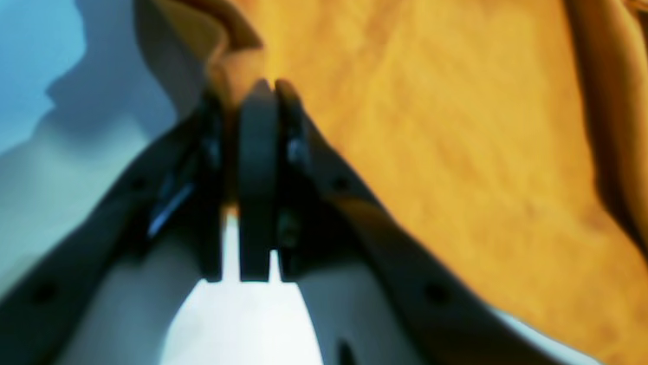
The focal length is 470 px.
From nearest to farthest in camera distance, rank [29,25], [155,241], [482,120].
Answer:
1. [155,241]
2. [29,25]
3. [482,120]

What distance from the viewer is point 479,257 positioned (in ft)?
0.665

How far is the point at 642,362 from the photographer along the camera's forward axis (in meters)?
0.252

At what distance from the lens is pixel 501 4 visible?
0.205 meters

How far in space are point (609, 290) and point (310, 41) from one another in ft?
0.595

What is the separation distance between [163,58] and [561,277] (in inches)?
7.50

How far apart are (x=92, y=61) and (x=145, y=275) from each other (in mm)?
76

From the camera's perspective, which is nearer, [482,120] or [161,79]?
[161,79]

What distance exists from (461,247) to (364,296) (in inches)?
5.26

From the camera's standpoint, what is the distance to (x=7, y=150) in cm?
11.4

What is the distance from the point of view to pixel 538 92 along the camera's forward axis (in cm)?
21.8

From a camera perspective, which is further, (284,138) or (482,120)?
(482,120)

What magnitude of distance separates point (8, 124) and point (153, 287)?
0.232 ft

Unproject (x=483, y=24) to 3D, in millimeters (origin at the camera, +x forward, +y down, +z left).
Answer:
(200, -65, -64)

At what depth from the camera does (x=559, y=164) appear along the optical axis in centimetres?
22.6

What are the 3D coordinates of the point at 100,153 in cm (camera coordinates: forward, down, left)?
(12.7, -0.8, 6.4)

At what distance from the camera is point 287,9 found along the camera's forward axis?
0.151 metres

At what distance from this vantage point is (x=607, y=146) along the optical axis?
0.240 meters

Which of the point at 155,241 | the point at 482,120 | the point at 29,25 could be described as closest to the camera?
the point at 155,241

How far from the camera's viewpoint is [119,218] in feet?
0.240

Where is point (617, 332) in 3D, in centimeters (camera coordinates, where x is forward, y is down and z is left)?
(24.4, 6.7, -13.0)

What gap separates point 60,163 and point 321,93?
8.5 cm
